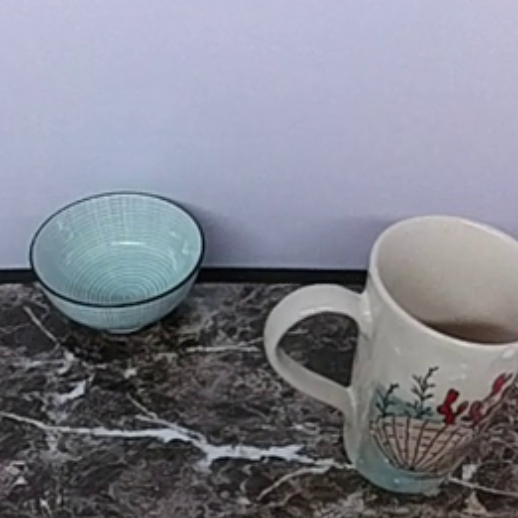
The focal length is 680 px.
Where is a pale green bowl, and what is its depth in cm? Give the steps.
Pixel: (116, 259)
Opposite edges: (30, 262), (201, 262)
Span in pixels = 201 - 30 = 171 px
Actual span ≈ 10.9 cm
Depth = focal length · actual span / span in pixels = 680 · 10.9 / 171 = 43.3 cm
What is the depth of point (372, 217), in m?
0.500
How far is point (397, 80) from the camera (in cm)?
41.5
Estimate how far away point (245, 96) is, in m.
0.419
